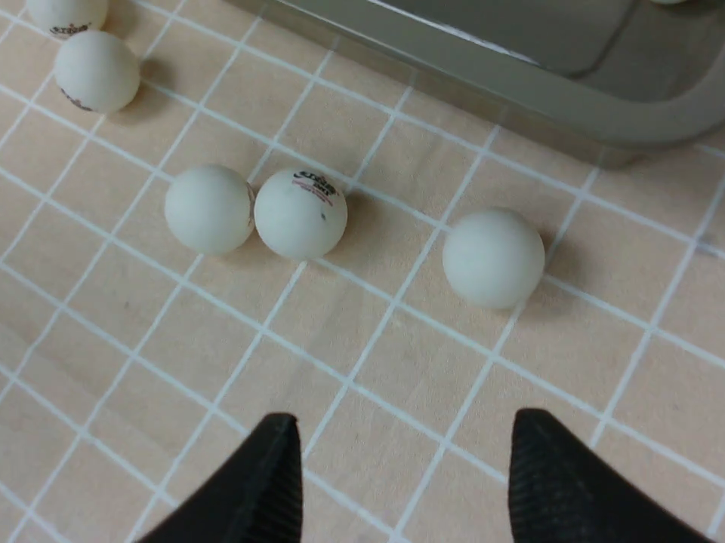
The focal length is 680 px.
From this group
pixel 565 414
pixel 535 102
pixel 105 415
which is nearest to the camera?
pixel 535 102

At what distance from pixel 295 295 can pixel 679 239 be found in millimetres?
165

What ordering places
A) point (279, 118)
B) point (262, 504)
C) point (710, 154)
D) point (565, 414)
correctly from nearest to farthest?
point (262, 504)
point (565, 414)
point (710, 154)
point (279, 118)

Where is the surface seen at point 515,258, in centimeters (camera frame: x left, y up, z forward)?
(-5.7, 0.5, 25.6)

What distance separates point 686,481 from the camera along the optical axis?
24.9 centimetres

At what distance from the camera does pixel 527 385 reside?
0.27 metres

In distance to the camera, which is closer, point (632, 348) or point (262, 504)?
point (262, 504)

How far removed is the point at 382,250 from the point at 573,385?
100 mm

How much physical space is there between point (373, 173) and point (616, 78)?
11.8cm

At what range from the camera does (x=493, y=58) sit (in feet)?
0.73

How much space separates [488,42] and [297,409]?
0.638 ft

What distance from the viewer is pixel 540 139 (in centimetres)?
29.9

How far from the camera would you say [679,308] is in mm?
270

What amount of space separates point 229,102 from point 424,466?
0.21m

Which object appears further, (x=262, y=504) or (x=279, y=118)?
(x=279, y=118)

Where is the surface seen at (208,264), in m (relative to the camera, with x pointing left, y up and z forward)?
(0.073, 0.003, 0.326)

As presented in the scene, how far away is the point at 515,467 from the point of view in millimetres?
110

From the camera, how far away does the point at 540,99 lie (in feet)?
0.70

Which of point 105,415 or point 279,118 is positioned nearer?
point 105,415

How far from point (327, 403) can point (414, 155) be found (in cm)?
12.0

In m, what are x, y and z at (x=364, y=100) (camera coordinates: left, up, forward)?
(-0.001, 0.083, 0.335)

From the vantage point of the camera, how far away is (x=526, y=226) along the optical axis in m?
0.26

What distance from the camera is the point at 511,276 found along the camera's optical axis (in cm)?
25.7
